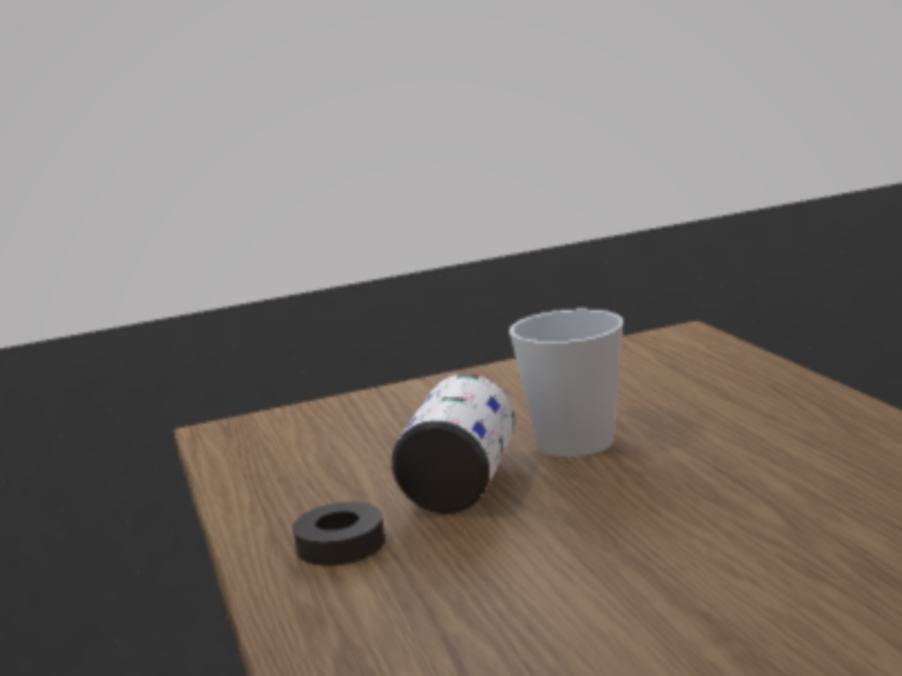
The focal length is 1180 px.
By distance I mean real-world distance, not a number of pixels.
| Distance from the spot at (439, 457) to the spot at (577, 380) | 13.7 centimeters |
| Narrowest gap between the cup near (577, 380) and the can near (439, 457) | 1.8 centimeters |
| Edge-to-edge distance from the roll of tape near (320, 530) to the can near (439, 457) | 2.7 centimeters |
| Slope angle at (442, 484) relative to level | 90 degrees |
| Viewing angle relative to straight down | 74 degrees |
